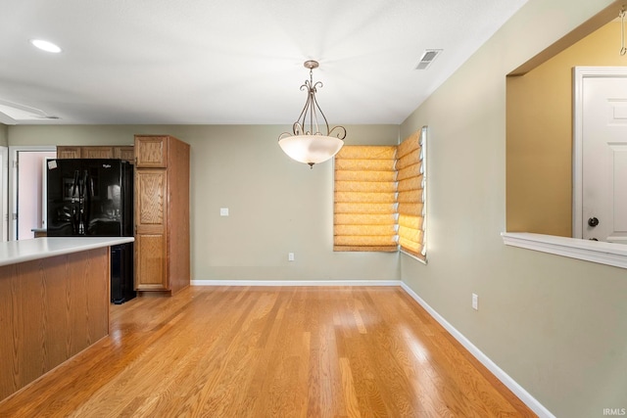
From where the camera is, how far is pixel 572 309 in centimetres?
140

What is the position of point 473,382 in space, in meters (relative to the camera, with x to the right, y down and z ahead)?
(1.06, 1.15, 1.89)

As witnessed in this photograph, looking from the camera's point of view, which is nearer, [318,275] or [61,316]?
[61,316]

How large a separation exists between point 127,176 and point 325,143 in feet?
9.70

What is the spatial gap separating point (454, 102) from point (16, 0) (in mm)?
3174

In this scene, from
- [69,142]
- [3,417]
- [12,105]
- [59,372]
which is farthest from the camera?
[69,142]

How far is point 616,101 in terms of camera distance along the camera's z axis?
73.6 inches

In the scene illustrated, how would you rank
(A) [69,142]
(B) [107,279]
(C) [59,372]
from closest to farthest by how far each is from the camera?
(C) [59,372]
(B) [107,279]
(A) [69,142]

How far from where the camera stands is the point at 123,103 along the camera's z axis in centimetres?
337

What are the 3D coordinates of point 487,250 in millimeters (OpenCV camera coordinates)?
(1277, 302, 2094)

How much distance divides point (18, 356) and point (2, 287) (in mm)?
470

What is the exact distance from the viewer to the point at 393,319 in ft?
9.67

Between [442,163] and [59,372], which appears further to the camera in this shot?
[442,163]

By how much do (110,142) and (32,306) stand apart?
3.09 metres

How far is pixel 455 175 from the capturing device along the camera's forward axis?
2.59 metres

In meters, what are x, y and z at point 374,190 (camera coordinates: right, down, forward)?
(0.89, -0.27, 4.17)

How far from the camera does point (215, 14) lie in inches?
71.1

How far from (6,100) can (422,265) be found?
17.0 feet

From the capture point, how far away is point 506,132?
6.09 ft

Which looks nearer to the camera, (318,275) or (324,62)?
(324,62)

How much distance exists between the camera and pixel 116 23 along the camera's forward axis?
6.29 feet

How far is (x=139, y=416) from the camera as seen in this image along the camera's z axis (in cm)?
158

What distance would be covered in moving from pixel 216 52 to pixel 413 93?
2.04 meters
